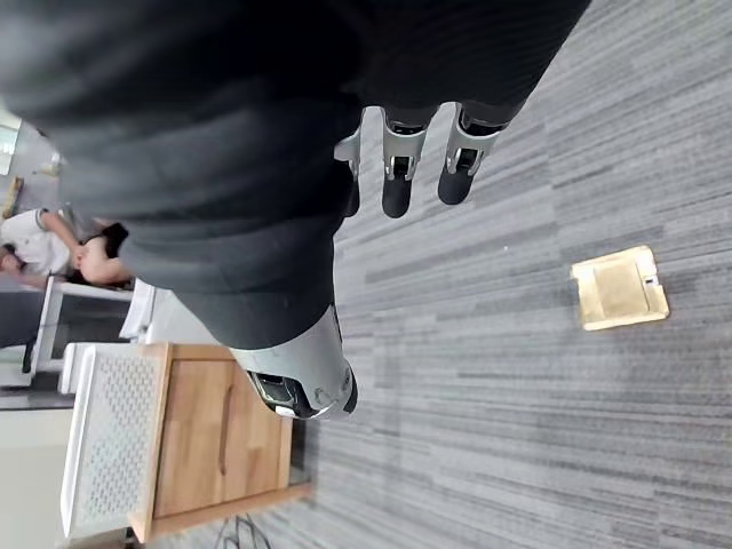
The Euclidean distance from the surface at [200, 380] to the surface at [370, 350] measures 41.5cm.
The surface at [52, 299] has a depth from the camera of 164.1cm.
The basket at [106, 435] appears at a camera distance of 70.1cm.
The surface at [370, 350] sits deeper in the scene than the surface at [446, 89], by 77.4cm.
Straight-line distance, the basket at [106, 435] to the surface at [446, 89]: 89.0cm.
